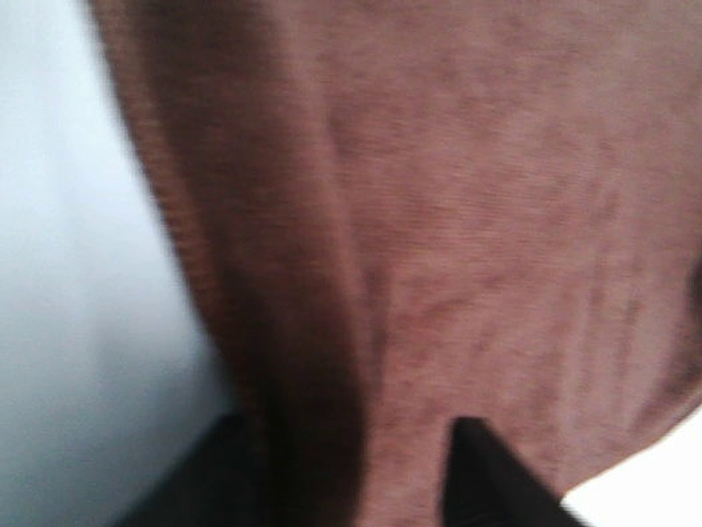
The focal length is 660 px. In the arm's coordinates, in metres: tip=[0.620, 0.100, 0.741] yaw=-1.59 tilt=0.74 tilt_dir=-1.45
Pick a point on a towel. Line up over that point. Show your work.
Towel: pixel (460, 240)
Going straight down, the gripper lands at: (284, 427)
Error right in the image ≈ 0.059 m
Error up in the image ≈ 0.031 m
Image right, in the arm's axes = (cos(yaw), sin(yaw)) = (cos(-1.59), sin(-1.59)) = (-0.019, -1.000)
Image up, in the arm's axes = (-sin(yaw), cos(yaw)) = (1.000, -0.019)
Move = error right × image right + error up × image up = 0.059 × (-0.019, -1.000) + 0.031 × (1.000, -0.019) = (0.030, -0.060) m
Target = tip + move = (0.620, 0.100) + (0.030, -0.060) = (0.650, 0.040) m
Distance to move = √(0.030² + (-0.060)²) = 0.067 m
Lined up to begin with (within 0.02 m)? 0.067 ≥ 0.02, so no
